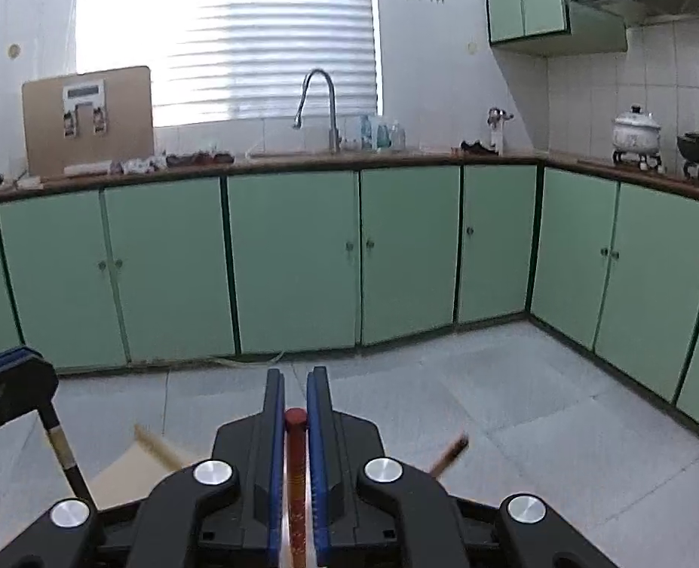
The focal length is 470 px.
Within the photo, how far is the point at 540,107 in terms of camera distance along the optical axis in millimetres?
2433

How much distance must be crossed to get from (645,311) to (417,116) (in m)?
1.43

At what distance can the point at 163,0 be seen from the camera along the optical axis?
65.98 inches

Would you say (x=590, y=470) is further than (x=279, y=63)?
No

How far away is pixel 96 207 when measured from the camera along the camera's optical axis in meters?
1.40

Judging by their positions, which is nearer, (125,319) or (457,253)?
(125,319)

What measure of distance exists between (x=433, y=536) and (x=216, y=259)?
5.270 feet

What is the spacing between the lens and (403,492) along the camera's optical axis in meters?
0.07

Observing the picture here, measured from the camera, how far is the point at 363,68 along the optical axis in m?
2.07

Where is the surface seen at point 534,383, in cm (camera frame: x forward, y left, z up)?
(162.2, -70.0, -37.4)

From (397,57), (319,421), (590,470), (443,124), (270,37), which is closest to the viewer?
(319,421)

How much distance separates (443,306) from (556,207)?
0.66 m

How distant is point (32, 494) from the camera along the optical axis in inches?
38.41

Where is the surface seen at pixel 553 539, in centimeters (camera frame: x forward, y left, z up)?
(6.1, -3.4, -4.1)

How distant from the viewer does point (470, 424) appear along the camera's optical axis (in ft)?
4.66

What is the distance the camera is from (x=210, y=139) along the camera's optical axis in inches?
77.02

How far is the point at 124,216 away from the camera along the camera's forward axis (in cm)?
144.3

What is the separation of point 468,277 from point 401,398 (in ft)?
2.17

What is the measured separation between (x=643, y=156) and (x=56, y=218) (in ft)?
7.39

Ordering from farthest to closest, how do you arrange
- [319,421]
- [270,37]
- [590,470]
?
[270,37]
[590,470]
[319,421]

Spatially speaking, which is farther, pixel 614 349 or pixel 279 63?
pixel 279 63

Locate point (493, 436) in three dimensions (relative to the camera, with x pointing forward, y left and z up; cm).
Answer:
(134.6, -45.7, -47.3)

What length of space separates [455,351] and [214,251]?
104.1cm
